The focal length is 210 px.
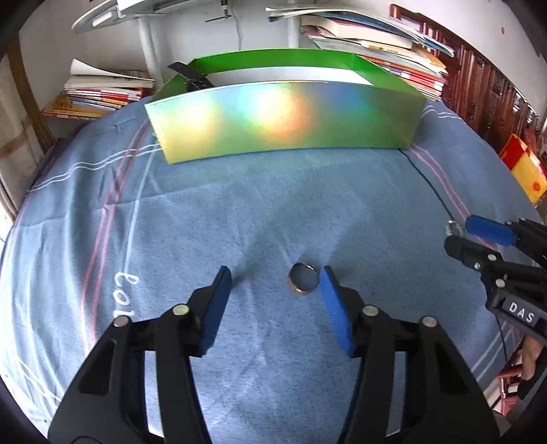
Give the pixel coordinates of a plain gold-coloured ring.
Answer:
(303, 278)

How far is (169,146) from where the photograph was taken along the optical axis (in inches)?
6.98

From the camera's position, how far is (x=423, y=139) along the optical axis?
0.21 m

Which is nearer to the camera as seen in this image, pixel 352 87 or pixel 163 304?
pixel 163 304

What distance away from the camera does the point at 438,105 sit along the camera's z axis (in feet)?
1.03

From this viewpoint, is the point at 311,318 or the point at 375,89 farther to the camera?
the point at 375,89

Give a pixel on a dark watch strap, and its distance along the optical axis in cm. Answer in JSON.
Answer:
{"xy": [189, 73], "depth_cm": 16.4}

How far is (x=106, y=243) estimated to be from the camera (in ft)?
0.47

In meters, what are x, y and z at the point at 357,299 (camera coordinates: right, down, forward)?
(0.038, 0.037, 0.084)

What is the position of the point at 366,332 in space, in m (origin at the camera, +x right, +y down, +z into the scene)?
(0.035, 0.043, 0.065)

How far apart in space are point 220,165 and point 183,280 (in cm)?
11.3

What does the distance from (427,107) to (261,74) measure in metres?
0.29

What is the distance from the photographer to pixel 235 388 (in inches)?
3.40

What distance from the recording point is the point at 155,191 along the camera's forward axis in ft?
0.58

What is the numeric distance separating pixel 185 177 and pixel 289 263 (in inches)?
4.99

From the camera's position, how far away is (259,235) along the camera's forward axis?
14.6cm

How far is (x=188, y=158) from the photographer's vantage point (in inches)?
7.63

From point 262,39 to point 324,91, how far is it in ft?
1.47

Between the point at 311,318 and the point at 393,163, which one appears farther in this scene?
the point at 393,163

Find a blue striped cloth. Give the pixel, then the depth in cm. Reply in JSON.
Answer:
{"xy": [238, 211], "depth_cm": 15.9}

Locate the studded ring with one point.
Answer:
(453, 228)
